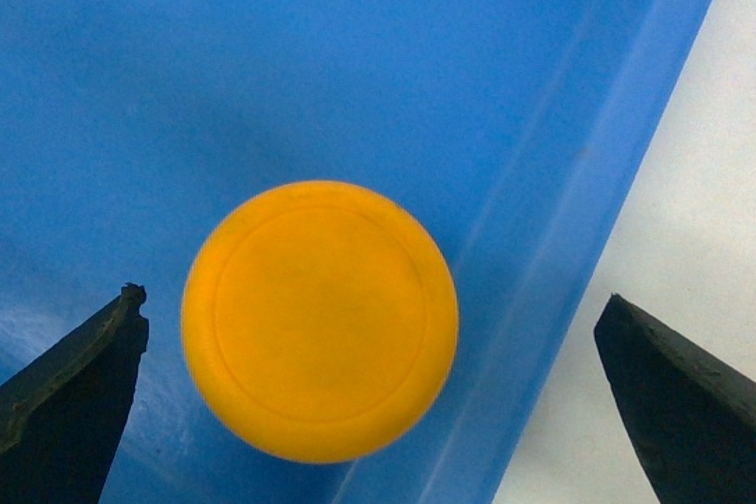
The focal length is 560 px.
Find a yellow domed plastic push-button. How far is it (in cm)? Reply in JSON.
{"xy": [320, 313], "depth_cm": 7.9}
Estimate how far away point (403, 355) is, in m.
0.08
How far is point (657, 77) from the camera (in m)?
0.14
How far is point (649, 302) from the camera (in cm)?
15.5
